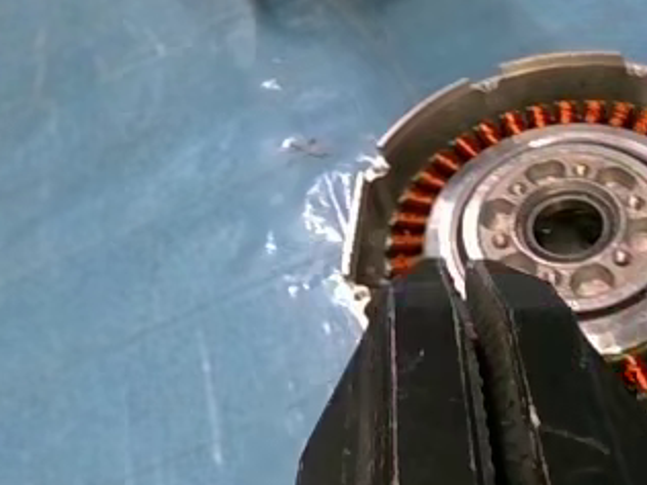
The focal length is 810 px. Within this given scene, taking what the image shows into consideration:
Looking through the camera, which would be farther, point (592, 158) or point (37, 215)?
point (37, 215)

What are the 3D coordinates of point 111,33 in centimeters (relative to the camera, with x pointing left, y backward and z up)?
(8.0, -30.9, 7.9)

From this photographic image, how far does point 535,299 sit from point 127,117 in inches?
8.49

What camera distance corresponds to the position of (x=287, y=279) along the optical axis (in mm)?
216

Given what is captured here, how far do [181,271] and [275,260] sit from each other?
0.090 ft

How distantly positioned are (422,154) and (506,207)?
1.14 inches

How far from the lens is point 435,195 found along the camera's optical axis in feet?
0.602

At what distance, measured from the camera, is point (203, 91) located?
273mm

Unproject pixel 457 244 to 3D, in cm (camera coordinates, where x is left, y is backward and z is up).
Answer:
(-2.8, -16.9, -0.1)

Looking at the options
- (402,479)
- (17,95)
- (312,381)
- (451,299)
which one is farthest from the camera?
(17,95)

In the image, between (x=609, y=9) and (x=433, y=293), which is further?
(x=609, y=9)

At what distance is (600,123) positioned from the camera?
0.182m

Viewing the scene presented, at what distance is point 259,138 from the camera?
25.1 centimetres

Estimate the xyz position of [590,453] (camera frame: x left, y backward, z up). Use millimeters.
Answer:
(-22, -65, -17)

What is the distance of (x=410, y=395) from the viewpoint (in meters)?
0.071

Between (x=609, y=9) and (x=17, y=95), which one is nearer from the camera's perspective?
(x=609, y=9)

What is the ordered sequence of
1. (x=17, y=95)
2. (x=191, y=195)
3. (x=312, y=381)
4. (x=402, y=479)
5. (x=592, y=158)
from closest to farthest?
(x=402, y=479)
(x=592, y=158)
(x=312, y=381)
(x=191, y=195)
(x=17, y=95)

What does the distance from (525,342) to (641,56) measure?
18.2 cm

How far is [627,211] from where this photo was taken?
0.527ft

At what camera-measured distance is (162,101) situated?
275 millimetres

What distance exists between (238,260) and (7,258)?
7.6 cm

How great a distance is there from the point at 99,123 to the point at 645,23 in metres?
0.179

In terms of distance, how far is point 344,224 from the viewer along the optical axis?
0.221 metres
